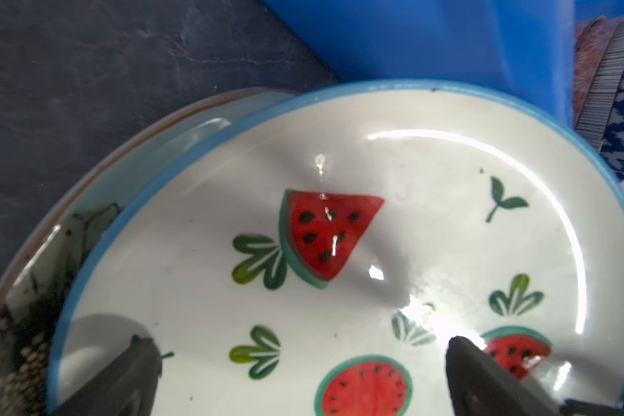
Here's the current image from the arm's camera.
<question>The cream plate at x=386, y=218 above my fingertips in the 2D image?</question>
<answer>Yes.</answer>
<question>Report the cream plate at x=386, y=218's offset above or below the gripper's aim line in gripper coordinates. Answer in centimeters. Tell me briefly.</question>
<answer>It's 3.7 cm up.</answer>
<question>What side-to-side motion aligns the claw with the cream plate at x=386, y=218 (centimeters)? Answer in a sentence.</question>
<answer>Measured sideways from the fingers, the position of the cream plate at x=386, y=218 is 3.1 cm to the right.</answer>
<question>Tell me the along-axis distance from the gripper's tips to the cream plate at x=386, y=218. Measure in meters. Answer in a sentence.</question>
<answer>Depth-wise, along the approach, the cream plate at x=386, y=218 lies in front of the fingers by 0.019 m.</answer>
